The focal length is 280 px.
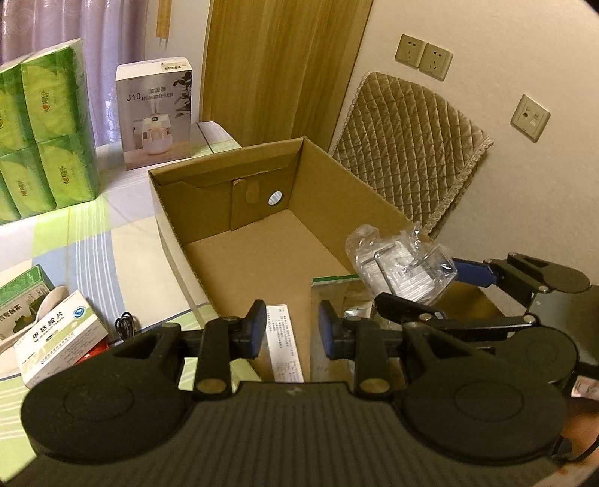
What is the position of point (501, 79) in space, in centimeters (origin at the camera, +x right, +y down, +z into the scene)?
(47.3, -37.1, 42.8)

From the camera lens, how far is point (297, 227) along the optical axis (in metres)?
0.41

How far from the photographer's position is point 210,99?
583mm

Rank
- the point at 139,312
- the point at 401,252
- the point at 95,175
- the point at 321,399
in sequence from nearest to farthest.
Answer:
1. the point at 321,399
2. the point at 401,252
3. the point at 139,312
4. the point at 95,175

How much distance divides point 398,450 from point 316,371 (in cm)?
24.9

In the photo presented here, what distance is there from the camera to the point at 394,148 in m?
0.69

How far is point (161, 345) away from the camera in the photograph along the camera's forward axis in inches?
2.96

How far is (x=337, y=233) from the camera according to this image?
14.30 inches

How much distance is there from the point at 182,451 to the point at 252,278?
300mm

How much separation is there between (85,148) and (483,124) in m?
0.80

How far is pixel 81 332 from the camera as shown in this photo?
7.93 inches

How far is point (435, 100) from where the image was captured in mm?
562

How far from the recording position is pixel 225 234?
37.3cm

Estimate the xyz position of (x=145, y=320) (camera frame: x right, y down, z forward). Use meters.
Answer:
(-0.167, 0.088, 0.271)

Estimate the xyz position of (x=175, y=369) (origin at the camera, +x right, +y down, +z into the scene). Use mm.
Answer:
(-37, 40, 75)

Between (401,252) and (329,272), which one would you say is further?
(329,272)

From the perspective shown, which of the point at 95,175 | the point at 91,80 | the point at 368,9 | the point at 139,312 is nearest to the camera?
the point at 139,312

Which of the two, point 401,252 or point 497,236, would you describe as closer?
point 401,252

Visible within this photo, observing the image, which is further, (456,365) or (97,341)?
(97,341)

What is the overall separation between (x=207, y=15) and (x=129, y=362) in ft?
2.13

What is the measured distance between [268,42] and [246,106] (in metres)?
0.18

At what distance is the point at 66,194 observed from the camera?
0.33 m

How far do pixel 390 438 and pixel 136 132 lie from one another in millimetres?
508
